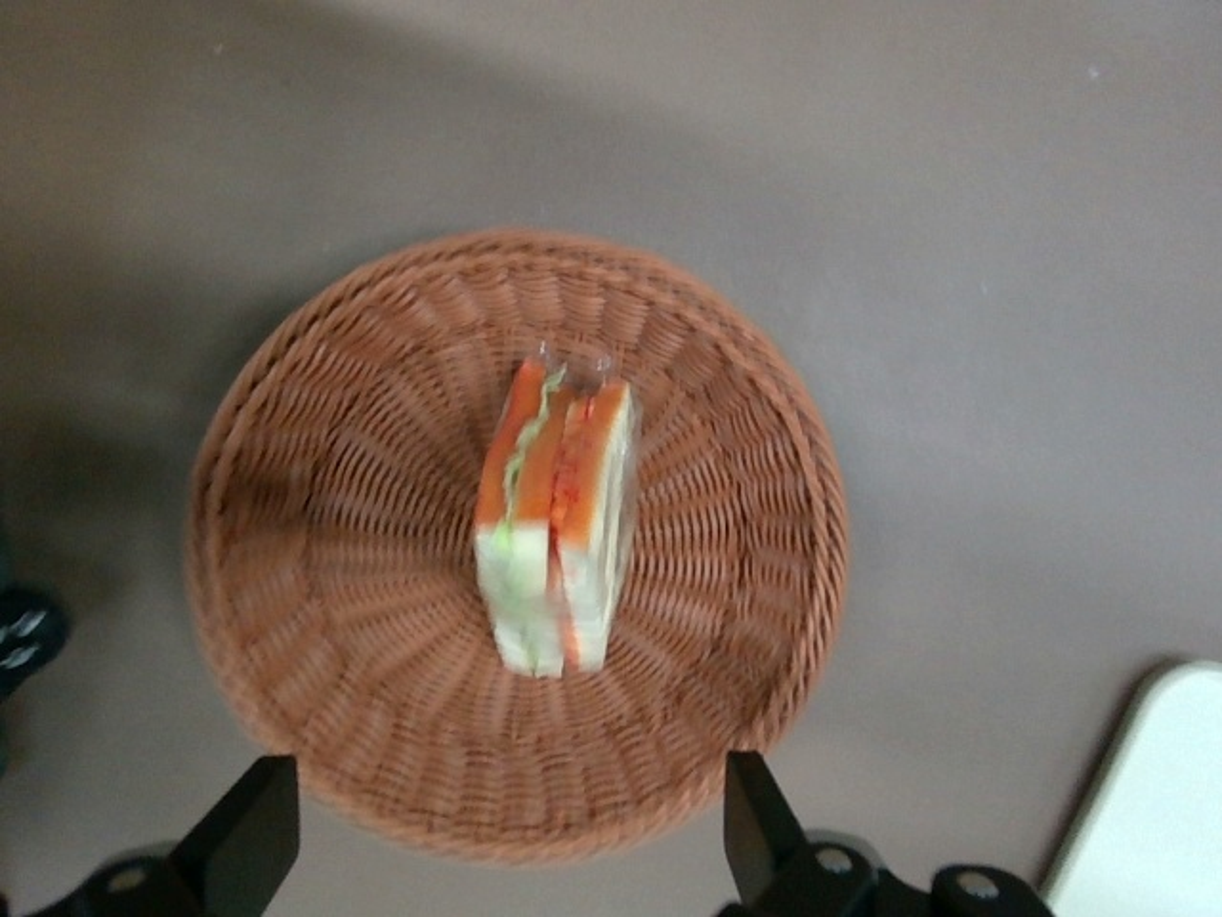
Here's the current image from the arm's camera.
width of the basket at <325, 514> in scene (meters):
0.286
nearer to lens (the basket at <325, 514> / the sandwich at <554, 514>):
sandwich
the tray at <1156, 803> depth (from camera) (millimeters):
434
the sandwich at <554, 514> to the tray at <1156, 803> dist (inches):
16.8
